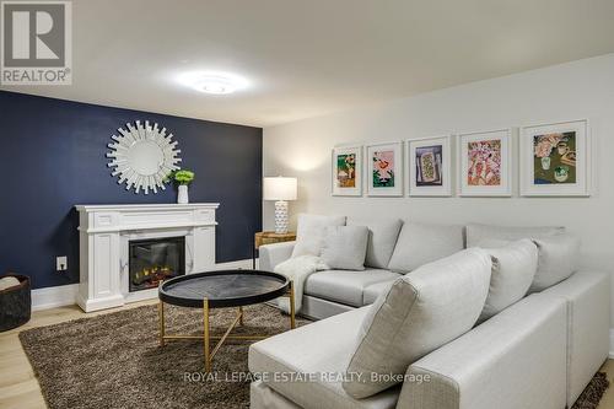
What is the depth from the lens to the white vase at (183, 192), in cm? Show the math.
Edge pixels: (183, 184), (182, 204)
True size across the line of sight ≈ 25.2 cm
Size in the image = √((183 − 182)² + (204 − 184)²) = 20 px
Focal length ≈ 380 px
Depth = focal length × true size / size in the image = 380 × 25.2 / 20 = 478.8 cm
